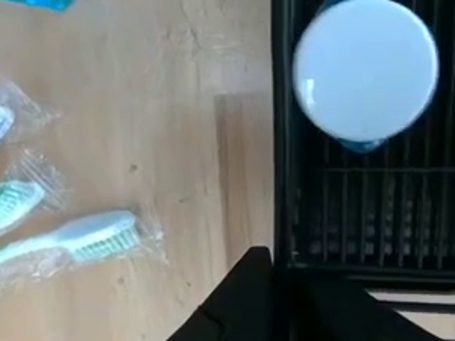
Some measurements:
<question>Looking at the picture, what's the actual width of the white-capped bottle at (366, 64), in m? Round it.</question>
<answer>Something like 0.02 m.</answer>
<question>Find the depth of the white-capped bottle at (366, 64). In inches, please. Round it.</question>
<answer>3 in or so.</answer>
